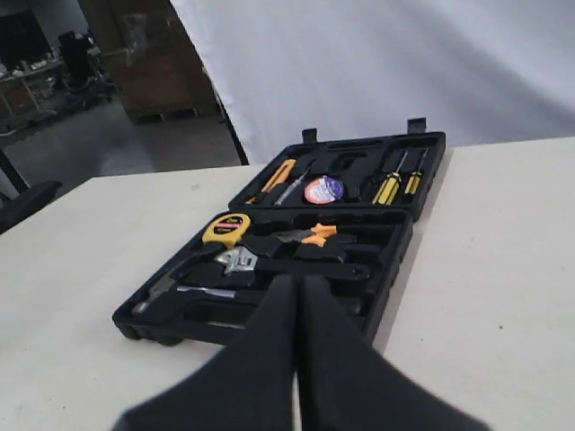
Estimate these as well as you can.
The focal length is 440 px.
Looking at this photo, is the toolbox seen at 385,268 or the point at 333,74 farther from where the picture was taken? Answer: point at 333,74
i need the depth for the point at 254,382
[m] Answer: 0.067
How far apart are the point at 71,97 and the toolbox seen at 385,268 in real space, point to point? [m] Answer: 5.505
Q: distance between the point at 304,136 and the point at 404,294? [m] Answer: 0.444
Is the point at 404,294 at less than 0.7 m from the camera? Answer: Yes.
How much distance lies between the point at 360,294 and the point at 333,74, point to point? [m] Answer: 0.544
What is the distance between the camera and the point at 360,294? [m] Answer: 0.407
